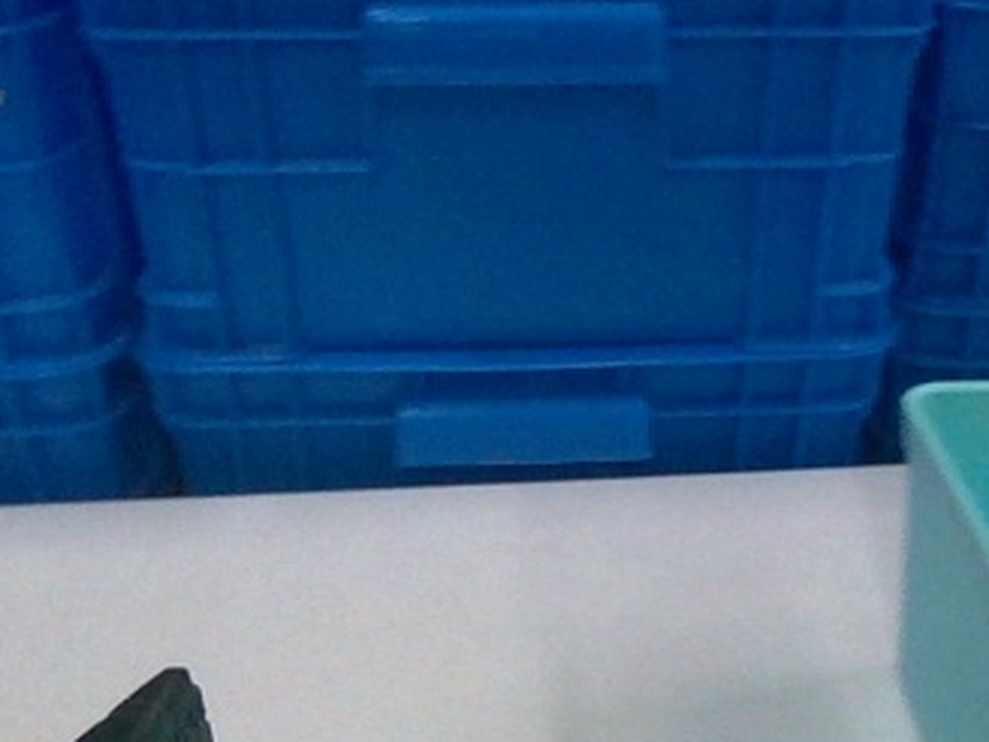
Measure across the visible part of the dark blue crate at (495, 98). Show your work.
Physical size ≈ 29.5 cm
Edge pixels: (110, 98), (906, 98)
Apparent size = 906 − 110 = 796 px
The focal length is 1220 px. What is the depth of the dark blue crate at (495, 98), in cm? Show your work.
Depth = focal length × physical size / apparent size = 1220 × 29.5 / 796 = 45.2 cm
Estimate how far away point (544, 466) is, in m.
0.528
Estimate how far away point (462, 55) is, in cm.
42.4
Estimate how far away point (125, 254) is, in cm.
50.1
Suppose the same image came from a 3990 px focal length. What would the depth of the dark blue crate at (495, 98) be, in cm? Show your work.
Depth = focal length × physical size / apparent size = 3990 × 29.5 / 796 = 147.9 cm
